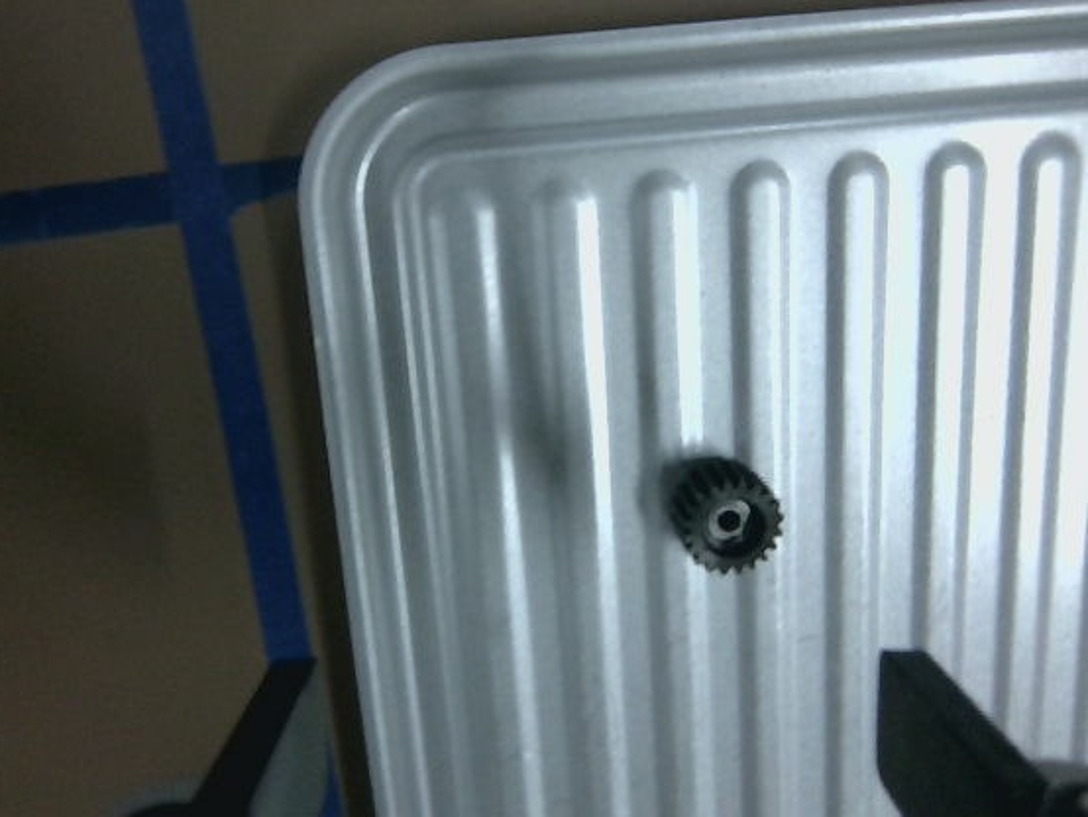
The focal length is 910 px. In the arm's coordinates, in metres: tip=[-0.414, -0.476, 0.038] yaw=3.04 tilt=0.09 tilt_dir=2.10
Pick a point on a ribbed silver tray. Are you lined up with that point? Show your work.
Ribbed silver tray: pixel (833, 252)
Where the gripper would land: (571, 579)
Gap right in the image ≈ 0.056 m
Gap up in the image ≈ 0.071 m
Image right, in the arm's axes = (cos(yaw), sin(yaw)) = (cos(3.04), sin(3.04)) = (-0.995, 0.101)
Image up, in the arm's axes = (-sin(yaw), cos(yaw)) = (-0.101, -0.995)
Move = gap right × image right + gap up × image up = 0.056 × (-0.995, 0.101) + 0.071 × (-0.101, -0.995) = (-0.063, -0.065) m
Target = tip + move = (-0.414, -0.476) + (-0.063, -0.065) = (-0.477, -0.541) m
Length of the move = √((-0.063)² + (-0.065)²) = 0.091 m
Lined up (within 0.02 m)? 0.091 ≥ 0.02, so no
